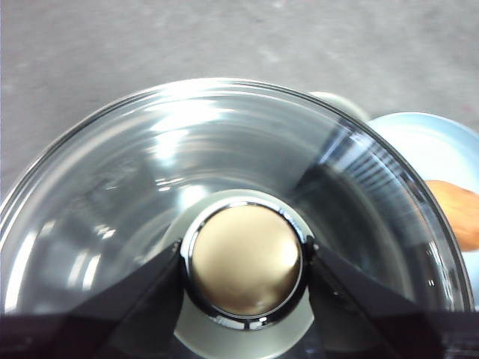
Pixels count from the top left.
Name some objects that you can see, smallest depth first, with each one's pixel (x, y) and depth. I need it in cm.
- orange bread roll: [460, 206], 29.9 cm
- light blue plate: [437, 147], 38.3 cm

